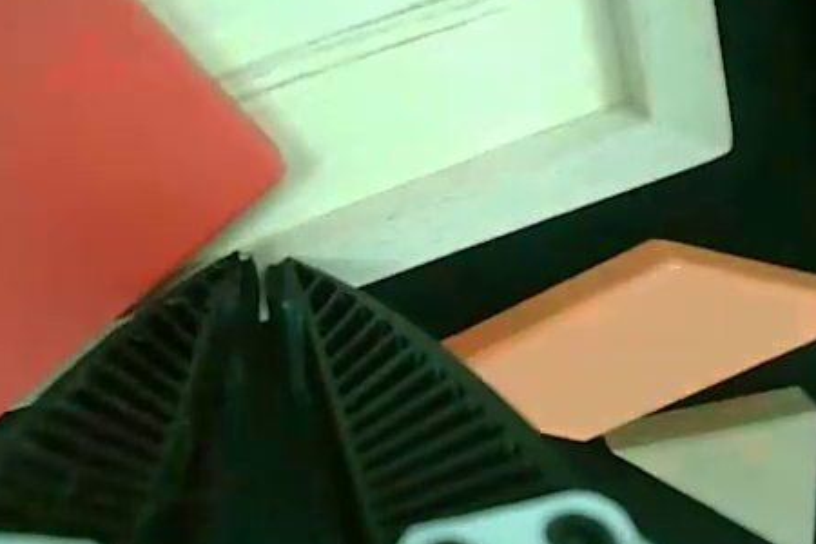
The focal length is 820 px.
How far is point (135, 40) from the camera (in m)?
0.107
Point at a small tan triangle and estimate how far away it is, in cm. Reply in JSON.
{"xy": [735, 461], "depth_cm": 14.3}
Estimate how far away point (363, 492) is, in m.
0.085
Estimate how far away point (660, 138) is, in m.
0.118
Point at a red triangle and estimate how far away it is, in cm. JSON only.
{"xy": [29, 124], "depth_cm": 11.1}
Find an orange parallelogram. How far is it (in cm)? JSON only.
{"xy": [648, 321], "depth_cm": 12.6}
